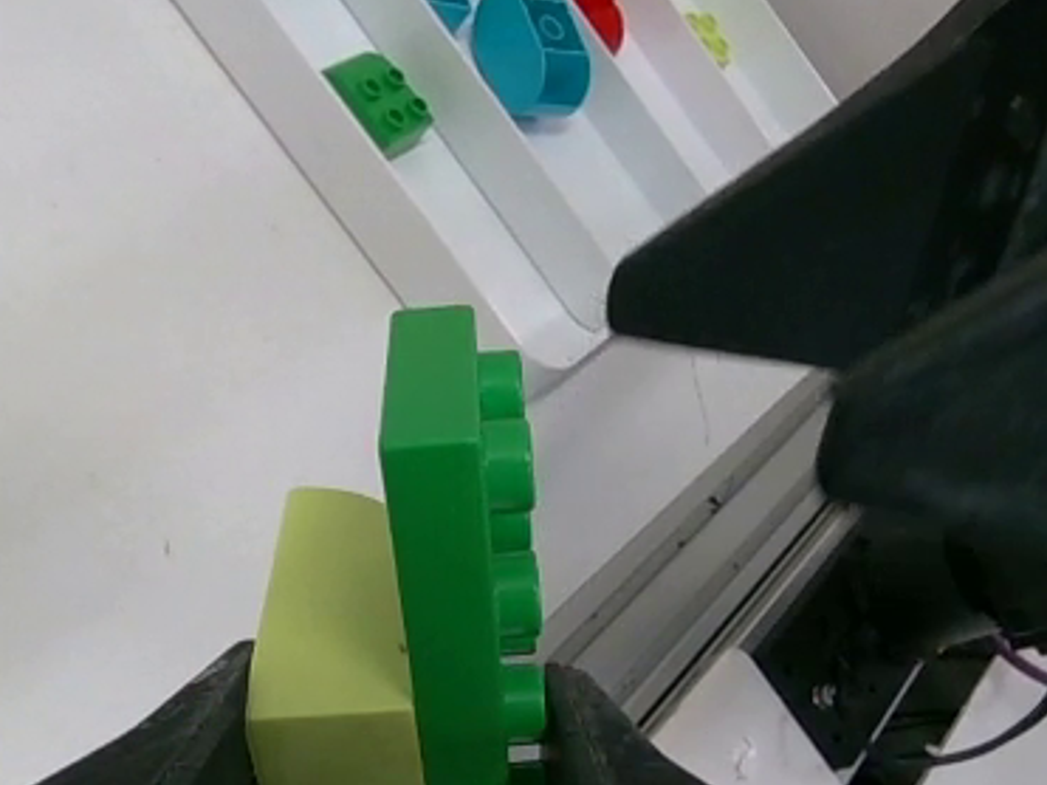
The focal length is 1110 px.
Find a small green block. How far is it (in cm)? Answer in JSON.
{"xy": [393, 117], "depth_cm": 47.5}
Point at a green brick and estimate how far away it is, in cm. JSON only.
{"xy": [458, 470], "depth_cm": 10.2}
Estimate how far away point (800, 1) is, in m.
0.724
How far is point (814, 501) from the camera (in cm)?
58.8
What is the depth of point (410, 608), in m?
0.110
